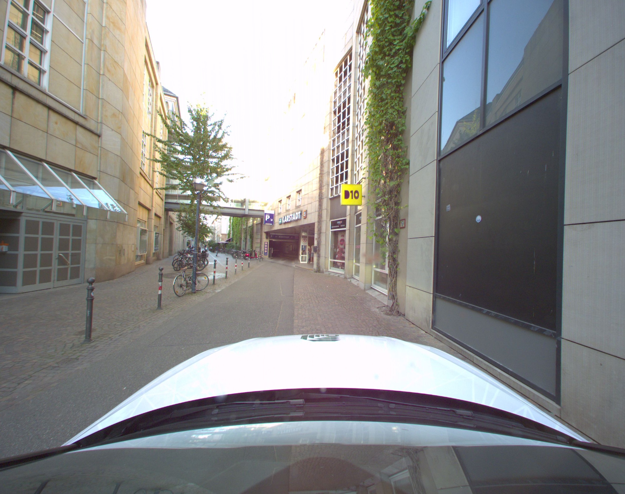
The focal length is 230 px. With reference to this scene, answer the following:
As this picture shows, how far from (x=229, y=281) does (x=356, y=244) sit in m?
6.41

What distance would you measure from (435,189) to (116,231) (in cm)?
1172

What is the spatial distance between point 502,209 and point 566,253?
34.0 inches

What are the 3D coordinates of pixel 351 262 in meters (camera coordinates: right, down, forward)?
(1.73, 0.84, 11.80)

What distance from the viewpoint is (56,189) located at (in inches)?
265

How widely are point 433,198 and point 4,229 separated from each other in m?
11.3

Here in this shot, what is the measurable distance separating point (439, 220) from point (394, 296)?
8.15 feet

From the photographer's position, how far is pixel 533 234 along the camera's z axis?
241 cm

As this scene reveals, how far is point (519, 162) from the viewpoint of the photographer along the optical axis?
2.58 meters

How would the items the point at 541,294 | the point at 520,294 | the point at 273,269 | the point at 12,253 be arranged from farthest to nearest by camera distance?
the point at 273,269
the point at 12,253
the point at 520,294
the point at 541,294

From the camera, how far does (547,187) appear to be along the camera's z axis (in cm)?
228

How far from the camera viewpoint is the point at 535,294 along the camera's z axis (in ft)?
7.60

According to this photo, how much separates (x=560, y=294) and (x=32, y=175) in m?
10.8

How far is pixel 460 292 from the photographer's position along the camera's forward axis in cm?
347

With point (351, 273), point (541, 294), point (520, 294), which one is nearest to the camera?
point (541, 294)

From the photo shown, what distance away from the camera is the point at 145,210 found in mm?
15955

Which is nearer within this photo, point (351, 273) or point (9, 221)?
point (9, 221)

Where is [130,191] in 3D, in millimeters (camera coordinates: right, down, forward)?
(-9062, -2581, 11357)

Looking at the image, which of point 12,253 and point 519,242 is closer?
point 519,242

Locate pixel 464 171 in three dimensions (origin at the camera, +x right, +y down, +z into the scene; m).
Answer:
(2.17, -1.08, 3.44)

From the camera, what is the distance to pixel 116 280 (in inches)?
372

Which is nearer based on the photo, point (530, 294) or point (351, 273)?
point (530, 294)

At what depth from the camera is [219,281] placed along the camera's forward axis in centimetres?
1081
